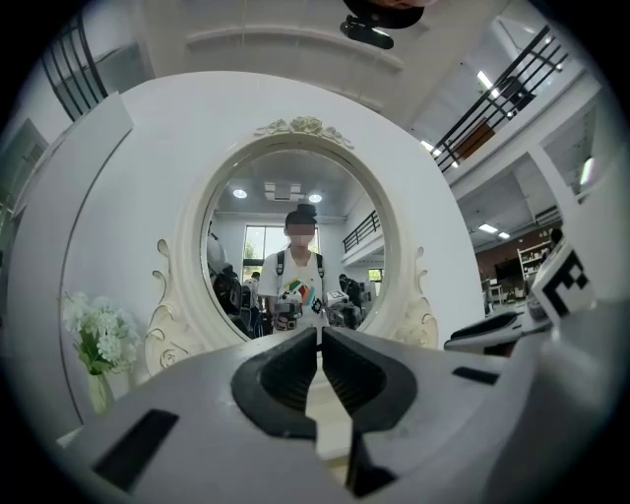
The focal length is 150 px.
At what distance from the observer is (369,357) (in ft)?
0.20

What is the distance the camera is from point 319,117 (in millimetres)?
442

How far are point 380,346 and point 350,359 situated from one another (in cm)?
1.8

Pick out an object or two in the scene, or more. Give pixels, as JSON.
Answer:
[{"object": "slim pale vase", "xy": [99, 391]}]

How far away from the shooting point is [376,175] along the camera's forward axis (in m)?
0.39

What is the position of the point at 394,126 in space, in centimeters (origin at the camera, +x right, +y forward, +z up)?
(50.6, 72.2, 81.6)

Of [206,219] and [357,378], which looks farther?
[206,219]

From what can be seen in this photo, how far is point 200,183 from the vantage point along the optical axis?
0.881ft

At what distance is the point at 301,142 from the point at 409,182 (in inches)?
16.43

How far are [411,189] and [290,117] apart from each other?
1.620 feet

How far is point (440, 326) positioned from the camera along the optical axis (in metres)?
0.33

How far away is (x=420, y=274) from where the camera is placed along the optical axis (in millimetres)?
332

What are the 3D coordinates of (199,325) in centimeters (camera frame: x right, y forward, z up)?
(-19.5, 19.6, -12.2)

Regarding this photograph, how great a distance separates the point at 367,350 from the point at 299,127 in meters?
0.53

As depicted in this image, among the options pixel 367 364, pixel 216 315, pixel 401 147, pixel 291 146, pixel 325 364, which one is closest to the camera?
pixel 367 364

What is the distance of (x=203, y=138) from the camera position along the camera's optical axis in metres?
0.32

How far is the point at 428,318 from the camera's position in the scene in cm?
30.4

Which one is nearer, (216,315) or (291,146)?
(216,315)
